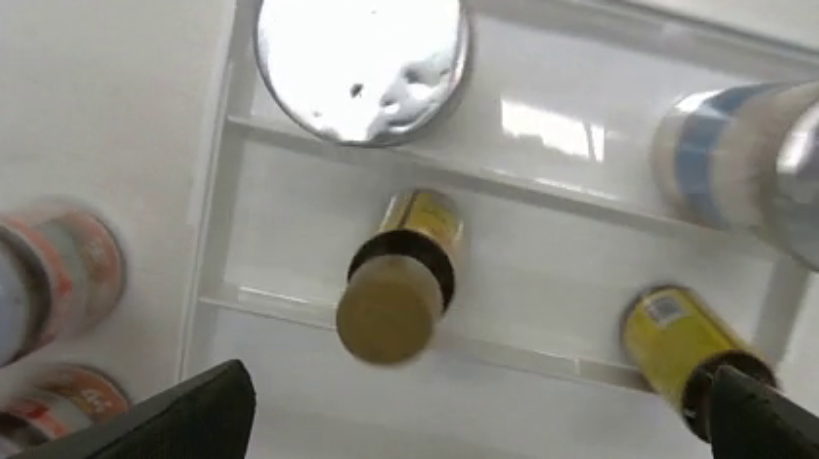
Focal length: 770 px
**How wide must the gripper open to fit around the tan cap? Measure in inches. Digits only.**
1.0

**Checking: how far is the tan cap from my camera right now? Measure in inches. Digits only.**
8.4

